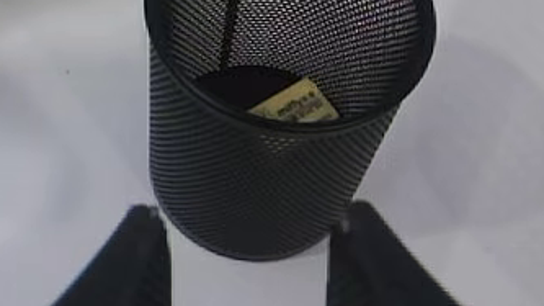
Prompt: How far does the pale yellow eraser @ (296, 105) sit to either side of the jaws (meters)?
Response: Right: 0.022m.

Prompt: the depth at the pale yellow eraser @ (296, 105) (meters)?
Response: 0.306m.

